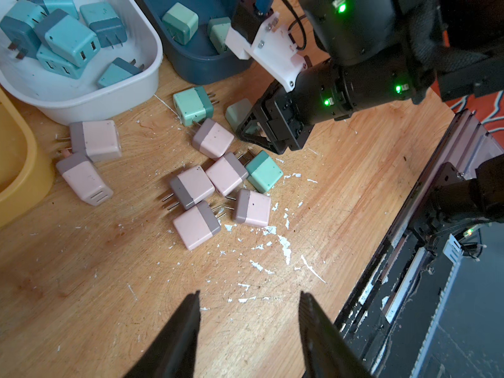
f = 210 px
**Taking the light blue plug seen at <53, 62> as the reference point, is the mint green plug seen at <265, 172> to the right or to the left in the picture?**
Right.

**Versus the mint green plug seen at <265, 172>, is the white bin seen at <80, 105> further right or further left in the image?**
Left.

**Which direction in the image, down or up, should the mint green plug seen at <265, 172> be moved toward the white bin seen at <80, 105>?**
Up.

